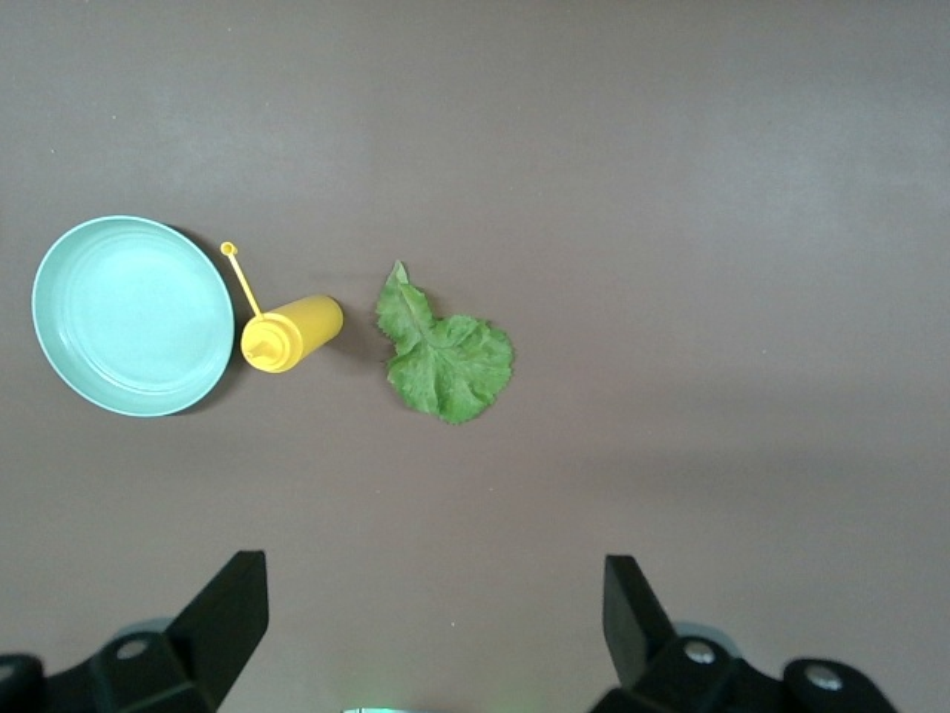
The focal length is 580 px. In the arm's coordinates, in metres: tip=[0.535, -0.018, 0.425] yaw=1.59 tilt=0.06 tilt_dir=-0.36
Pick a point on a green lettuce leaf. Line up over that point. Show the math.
Green lettuce leaf: at (450, 367)
Going straight down, the gripper lands at: (473, 347)
Gap right in the picture ≈ -0.023 m
Gap up in the picture ≈ -0.021 m
Picture right, in the arm's axes = (cos(yaw), sin(yaw)) = (cos(1.59), sin(1.59)) = (-0.019, 1.000)
Picture up, in the arm's axes = (-sin(yaw), cos(yaw)) = (-1.000, -0.019)
Move = gap right × picture right + gap up × picture up = -0.023 × (-0.019, 1.000) + (-0.021) × (-1.000, -0.019) = (0.021, -0.023) m
Goal = tip + move = (0.535, -0.018) + (0.021, -0.023) = (0.556, -0.041) m
Distance to move = √(0.021² + (-0.023)²) = 0.031 m
Lined up to begin with (within 0.02 m)? 0.031 ≥ 0.02, so no
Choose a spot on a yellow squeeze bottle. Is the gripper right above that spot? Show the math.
Yellow squeeze bottle: at (282, 334)
Going straight down, the gripper lands at: (473, 347)
Gap right in the picture ≈ -0.140 m
Gap up in the picture ≈ 0.032 m
Picture right, in the arm's axes = (cos(yaw), sin(yaw)) = (cos(1.59), sin(1.59)) = (-0.019, 1.000)
Picture up, in the arm's axes = (-sin(yaw), cos(yaw)) = (-1.000, -0.019)
Move = gap right × picture right + gap up × picture up = -0.140 × (-0.019, 1.000) + 0.032 × (-1.000, -0.019) = (-0.029, -0.141) m
Goal = tip + move = (0.535, -0.018) + (-0.029, -0.141) = (0.506, -0.159) m
Distance to move = √((-0.029)² + (-0.141)²) = 0.144 m
Lined up (within 0.02 m)? 0.144 ≥ 0.02, so no
